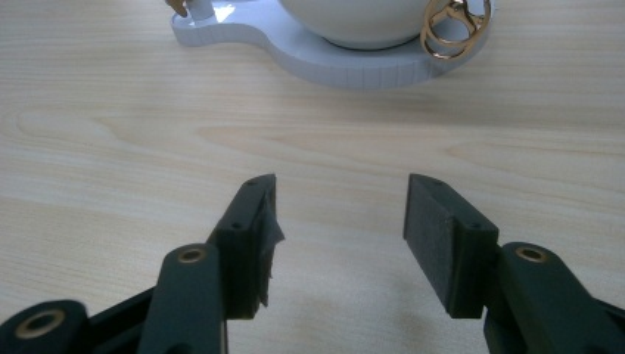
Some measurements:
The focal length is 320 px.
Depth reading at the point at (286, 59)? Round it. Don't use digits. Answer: Twenty-two centimetres
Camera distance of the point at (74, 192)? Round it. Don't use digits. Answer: Eighteen centimetres
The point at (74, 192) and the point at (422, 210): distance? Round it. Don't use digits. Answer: Nineteen centimetres
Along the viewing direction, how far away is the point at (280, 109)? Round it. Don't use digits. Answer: Twenty centimetres
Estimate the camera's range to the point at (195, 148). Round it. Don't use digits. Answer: Nineteen centimetres
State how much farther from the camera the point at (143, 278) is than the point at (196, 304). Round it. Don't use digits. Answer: Nine centimetres
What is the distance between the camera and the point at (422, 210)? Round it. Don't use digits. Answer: Nine centimetres
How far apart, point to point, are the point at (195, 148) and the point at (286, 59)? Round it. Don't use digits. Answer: Nine centimetres
